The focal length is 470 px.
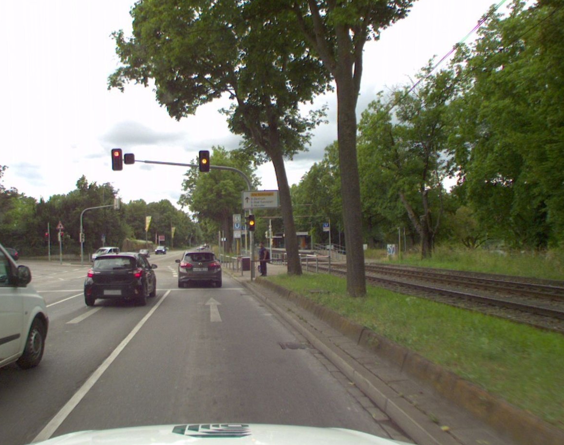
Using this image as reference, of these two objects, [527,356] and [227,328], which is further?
[227,328]

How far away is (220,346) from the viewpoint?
708 cm

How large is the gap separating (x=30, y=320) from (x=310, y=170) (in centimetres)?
6190

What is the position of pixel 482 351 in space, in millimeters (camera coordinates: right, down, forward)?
(2146, 1419, 5567)

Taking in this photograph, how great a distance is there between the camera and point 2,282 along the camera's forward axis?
4978 mm

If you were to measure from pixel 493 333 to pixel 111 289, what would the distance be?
29.8ft

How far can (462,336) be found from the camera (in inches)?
251

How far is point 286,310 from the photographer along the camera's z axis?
1034cm

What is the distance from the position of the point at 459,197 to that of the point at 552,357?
128 ft

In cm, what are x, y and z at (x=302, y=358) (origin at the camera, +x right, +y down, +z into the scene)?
(23, 185, 648)

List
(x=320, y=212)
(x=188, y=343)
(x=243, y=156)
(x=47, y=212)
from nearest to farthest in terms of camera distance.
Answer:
(x=188, y=343)
(x=243, y=156)
(x=47, y=212)
(x=320, y=212)

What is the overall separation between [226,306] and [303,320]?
3.57 m

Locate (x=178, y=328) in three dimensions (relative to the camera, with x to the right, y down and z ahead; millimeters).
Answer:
(-2022, 1993, 8624)

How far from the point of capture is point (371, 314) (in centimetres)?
824

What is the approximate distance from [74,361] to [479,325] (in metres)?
5.67

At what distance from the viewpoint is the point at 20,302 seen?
5.21m

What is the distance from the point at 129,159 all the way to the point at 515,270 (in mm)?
17649

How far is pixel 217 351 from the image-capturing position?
677 centimetres

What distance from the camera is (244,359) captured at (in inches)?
250

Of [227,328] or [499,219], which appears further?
[499,219]

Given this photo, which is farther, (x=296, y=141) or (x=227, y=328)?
(x=296, y=141)

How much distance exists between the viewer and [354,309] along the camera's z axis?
8.55 meters

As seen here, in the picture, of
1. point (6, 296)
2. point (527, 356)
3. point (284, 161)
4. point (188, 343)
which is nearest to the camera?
point (6, 296)
